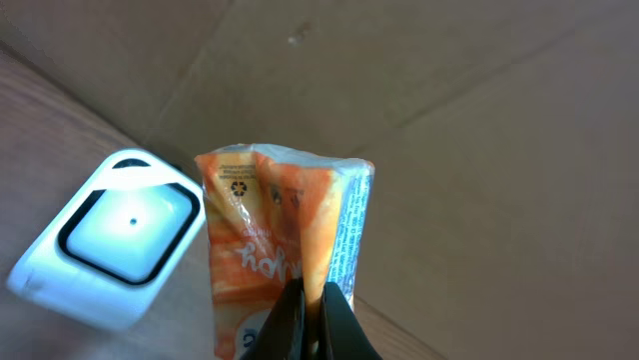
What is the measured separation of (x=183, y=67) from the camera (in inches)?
10.51

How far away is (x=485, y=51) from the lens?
19.4 centimetres

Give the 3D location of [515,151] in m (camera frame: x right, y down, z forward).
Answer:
(0.146, -0.020, 0.235)

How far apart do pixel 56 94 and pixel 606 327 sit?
0.621 metres

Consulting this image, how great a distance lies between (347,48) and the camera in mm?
216

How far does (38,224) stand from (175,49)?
18.5cm

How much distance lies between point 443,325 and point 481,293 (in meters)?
0.113

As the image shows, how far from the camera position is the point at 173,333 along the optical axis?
300mm

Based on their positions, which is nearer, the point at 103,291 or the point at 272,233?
the point at 272,233

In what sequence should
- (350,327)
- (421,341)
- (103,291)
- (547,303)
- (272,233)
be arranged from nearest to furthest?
(350,327), (272,233), (103,291), (547,303), (421,341)

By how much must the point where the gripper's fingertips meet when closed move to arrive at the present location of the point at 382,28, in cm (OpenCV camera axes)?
(4.2, -12.8, 10.6)

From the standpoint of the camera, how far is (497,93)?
21.0 centimetres

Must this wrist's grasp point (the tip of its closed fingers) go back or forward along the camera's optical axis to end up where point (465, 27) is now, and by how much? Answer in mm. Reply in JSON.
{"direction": "forward", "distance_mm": 93}

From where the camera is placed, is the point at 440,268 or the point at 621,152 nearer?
the point at 621,152

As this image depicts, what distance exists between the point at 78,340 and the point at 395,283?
1.080 feet

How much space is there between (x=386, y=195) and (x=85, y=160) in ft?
0.953

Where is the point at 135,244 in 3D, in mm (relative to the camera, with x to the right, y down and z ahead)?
(-137, 50, 243)

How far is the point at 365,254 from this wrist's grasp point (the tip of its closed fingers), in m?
0.299

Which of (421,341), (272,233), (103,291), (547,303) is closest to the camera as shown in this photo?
(272,233)

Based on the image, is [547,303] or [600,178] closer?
[600,178]

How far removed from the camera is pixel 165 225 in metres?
0.257

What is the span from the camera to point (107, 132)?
1.089ft

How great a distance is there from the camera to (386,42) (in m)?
0.207

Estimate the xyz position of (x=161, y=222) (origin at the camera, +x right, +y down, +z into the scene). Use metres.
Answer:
(-0.123, 0.035, 0.256)

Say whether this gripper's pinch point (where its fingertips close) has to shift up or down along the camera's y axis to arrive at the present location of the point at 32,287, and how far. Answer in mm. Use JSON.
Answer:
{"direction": "down", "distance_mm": 39}

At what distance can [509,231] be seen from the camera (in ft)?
0.957

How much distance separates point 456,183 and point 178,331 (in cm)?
28.6
